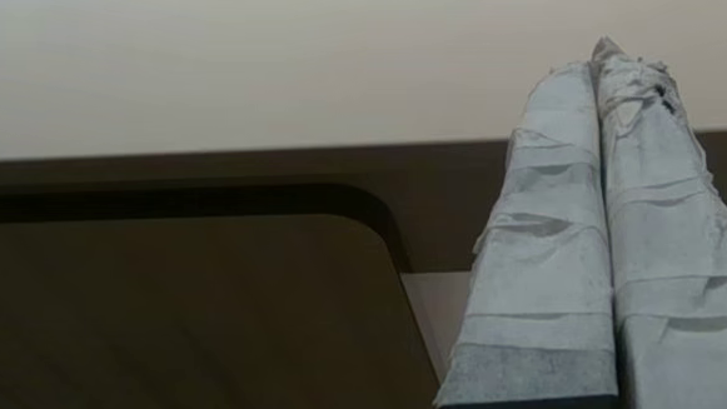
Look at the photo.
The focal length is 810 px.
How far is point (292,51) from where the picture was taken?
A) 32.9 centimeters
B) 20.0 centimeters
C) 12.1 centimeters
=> A
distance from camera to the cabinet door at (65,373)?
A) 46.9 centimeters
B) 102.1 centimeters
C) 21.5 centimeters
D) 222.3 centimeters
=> A
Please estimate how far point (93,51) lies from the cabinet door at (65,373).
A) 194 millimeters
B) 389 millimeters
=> A
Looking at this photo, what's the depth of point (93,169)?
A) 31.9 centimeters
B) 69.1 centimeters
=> A
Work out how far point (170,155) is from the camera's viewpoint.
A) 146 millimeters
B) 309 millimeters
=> B
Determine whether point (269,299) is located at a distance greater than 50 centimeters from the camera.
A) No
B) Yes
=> A
